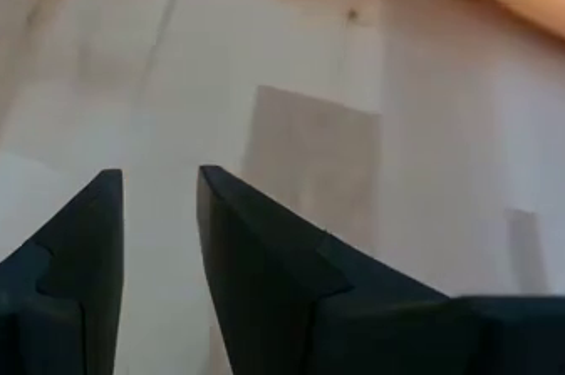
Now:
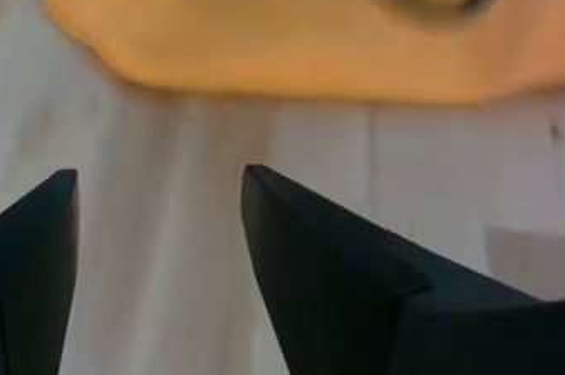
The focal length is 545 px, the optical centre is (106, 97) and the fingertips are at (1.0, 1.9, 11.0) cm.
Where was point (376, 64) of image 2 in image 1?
out of view
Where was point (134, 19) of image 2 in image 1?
out of view
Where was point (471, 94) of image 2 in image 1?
out of view
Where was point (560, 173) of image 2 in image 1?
[346, 51]
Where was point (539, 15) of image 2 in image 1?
out of view
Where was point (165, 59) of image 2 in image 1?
out of view
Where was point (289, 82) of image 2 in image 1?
out of view
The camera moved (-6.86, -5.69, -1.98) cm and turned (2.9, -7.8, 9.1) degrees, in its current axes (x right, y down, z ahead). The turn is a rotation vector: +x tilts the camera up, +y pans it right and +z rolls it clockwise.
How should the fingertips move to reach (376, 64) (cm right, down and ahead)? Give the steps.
In image 1: out of view, so can't triangulate
Depth by eye ≈ 25.6 cm
Right of the camera = (x − centre x) × depth ÷ focal length = (376 − 106) × 25.6 ÷ 545 = 12.7 cm
Down from the camera = (y − centre y) × depth ÷ focal length = (64 − 97) × 25.6 ÷ 545 = -1.6 cm
Offset = (right, down, depth) − fingertips = (12.7, -1.6, 25.6) − (1.0, 1.9, 11.0) = (11.7, -3.5, 14.6) cm
Between the fingers? no
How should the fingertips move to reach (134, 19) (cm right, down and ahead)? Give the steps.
In image 1: out of view, so can't triangulate
Depth by eye ≈ 30.9 cm
Right of the camera = (x − centre x) × depth ÷ focal length = (134 − 106) × 30.9 ÷ 545 = 1.6 cm
Down from the camera = (y − centre y) × depth ÷ focal length = (19 − 97) × 30.9 ÷ 545 = -4.4 cm
Offset = (right, down, depth) − fingertips = (1.6, -4.4, 30.9) − (1.0, 1.9, 11.0) = (0.6, -6.3, 19.9) cm
Between the fingers? no
